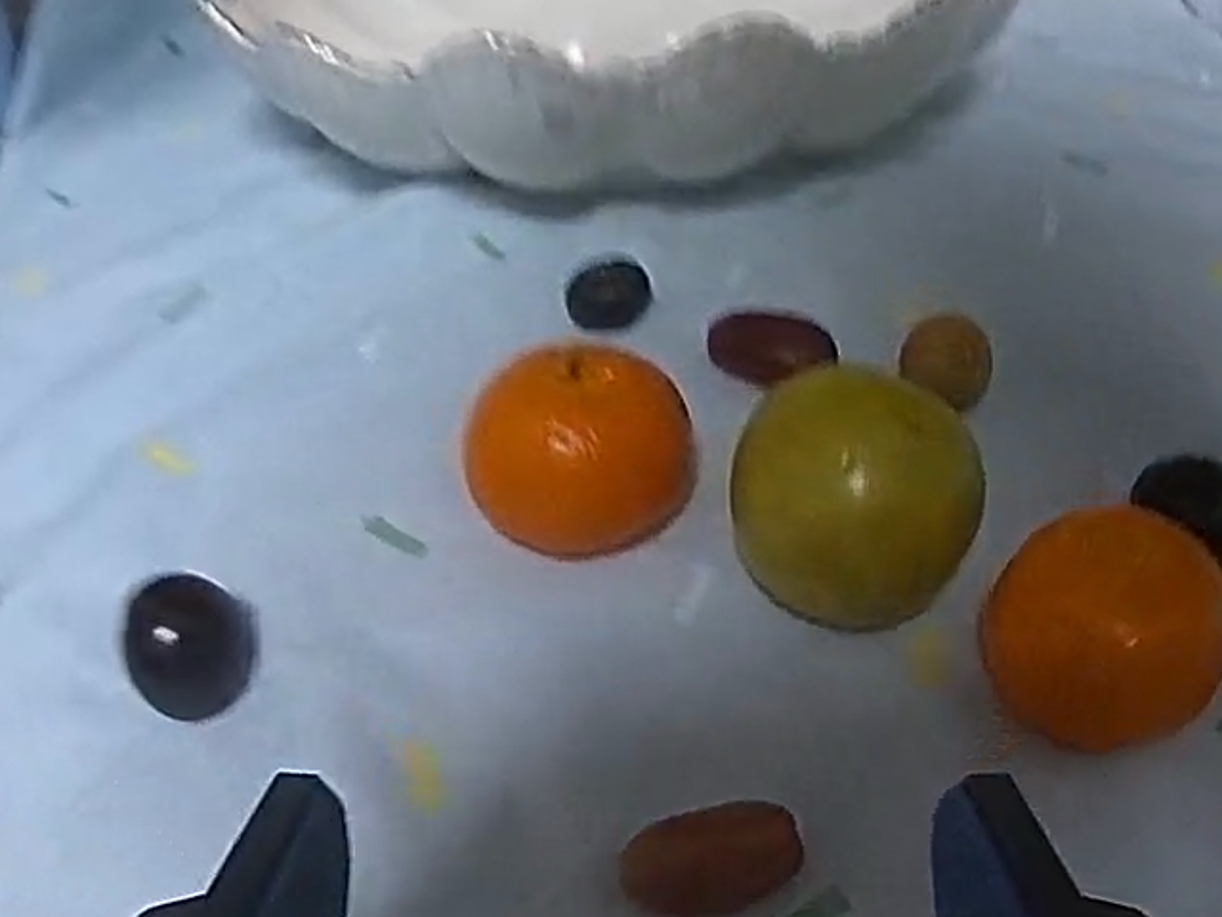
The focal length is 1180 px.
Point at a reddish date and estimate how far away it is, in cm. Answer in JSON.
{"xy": [713, 858], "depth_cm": 17.7}
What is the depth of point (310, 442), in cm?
26.9
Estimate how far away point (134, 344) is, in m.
0.30
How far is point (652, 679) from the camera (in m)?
0.22
